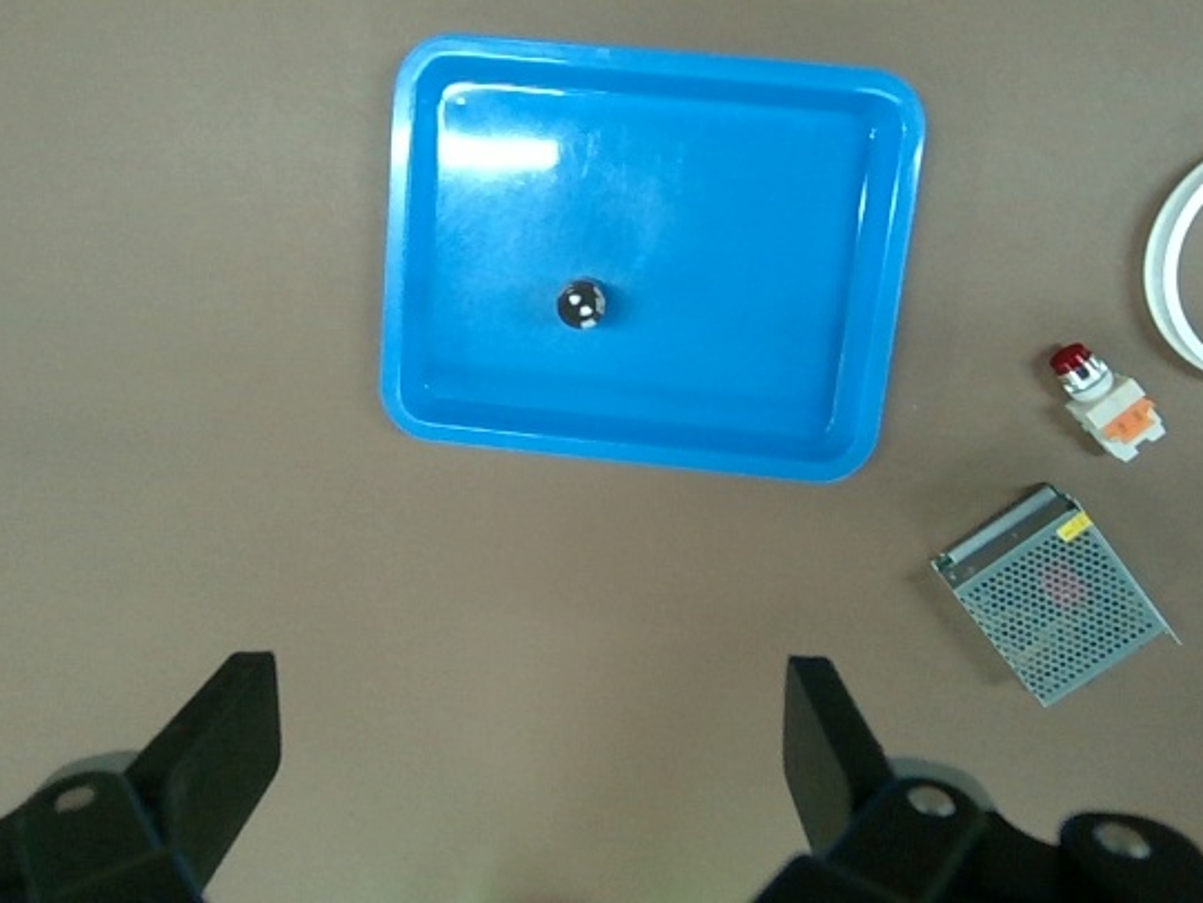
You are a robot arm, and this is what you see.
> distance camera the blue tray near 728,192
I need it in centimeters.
About 57.2 cm from the camera.
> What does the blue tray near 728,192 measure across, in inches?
Something like 13.0 in.
